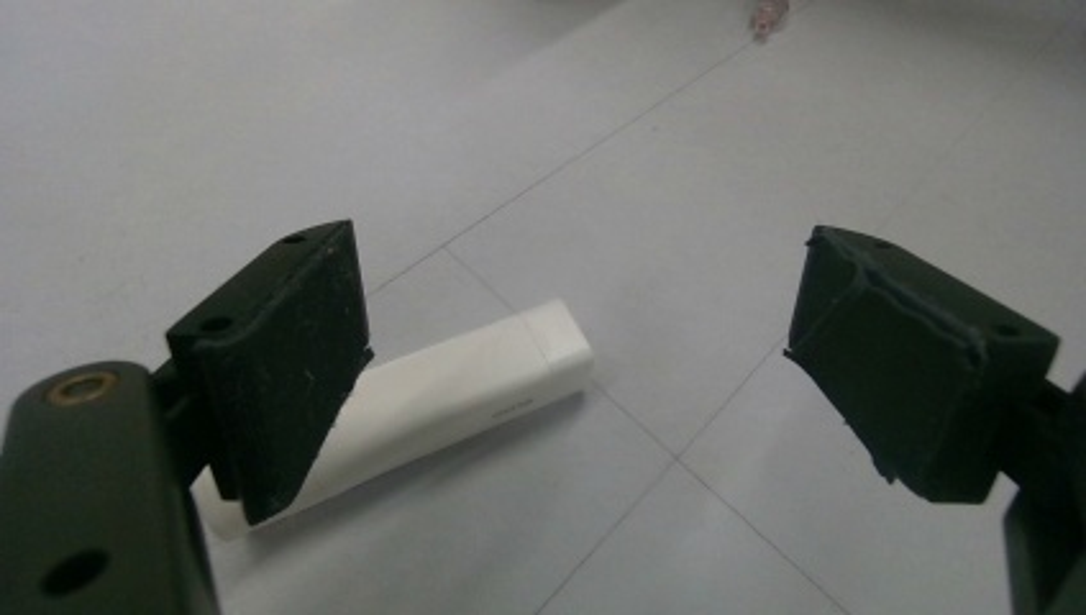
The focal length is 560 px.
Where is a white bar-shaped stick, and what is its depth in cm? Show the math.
Pixel: (449, 395)
Opposite edges: (391, 362), (430, 451)
Apparent span = sqrt((430 - 391)**2 + (451 - 362)**2) = 97 px
Physical span ~ 2.2 cm
Depth = focal length * physical span / apparent span = 560 * 2.2 / 97 = 12.7 cm
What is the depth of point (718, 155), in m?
0.203
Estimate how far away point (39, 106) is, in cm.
19.8
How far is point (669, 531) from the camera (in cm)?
13.0
